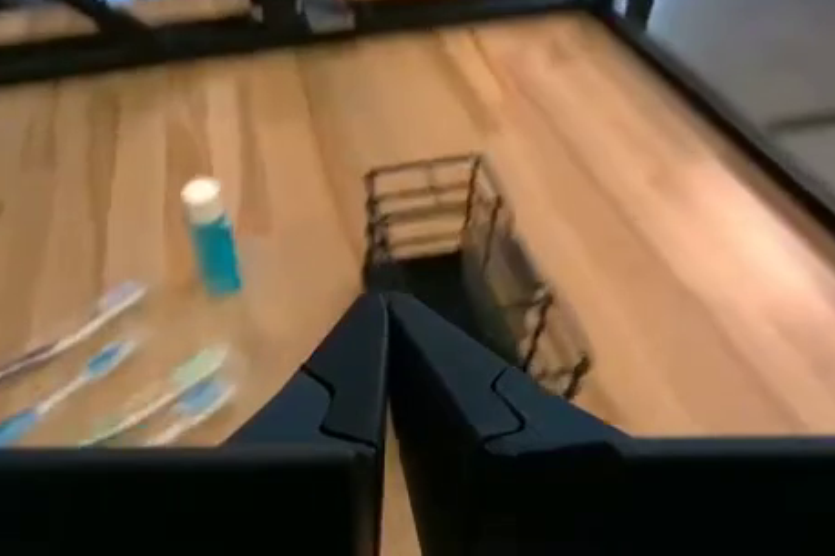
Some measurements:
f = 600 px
1. In standard image coordinates, is the x value of the white cap at pixel (201,190) greater than half the image width?
no
2. Suppose the image is cut down the middle and the two halves trade places. Would the white-capped blue bottle at pixel (214,239) then sit in the left-hand half?
no
